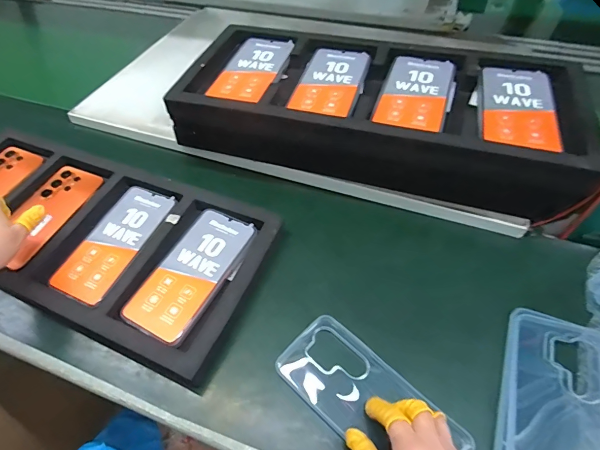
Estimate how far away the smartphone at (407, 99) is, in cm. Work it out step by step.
Opposite edges: (379, 94), (451, 107)
True span parallel to the image plane ~ 9.0 cm
Span in pixels = sqrt((451 - 379)**2 + (107 - 94)**2) = 73 px
Focal length ~ 380 px
Distance = focal length * true span / span in pixels = 380 * 9.0 / 73 = 46.8 cm
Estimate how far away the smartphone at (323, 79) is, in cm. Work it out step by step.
Opposite edges: (287, 108), (369, 56)
True span parallel to the image plane ~ 13.0 cm
Span in pixels = sqrt((369 - 287)**2 + (108 - 56)**2) = 97 px
Distance = focal length * true span / span in pixels = 380 * 13.0 / 97 = 50.9 cm
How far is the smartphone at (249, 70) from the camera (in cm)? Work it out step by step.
Opposite edges: (205, 95), (292, 42)
True span parallel to the image plane ~ 14.4 cm
Span in pixels = sqrt((292 - 205)**2 + (95 - 42)**2) = 102 px
Distance = focal length * true span / span in pixels = 380 * 14.4 / 102 = 53.6 cm
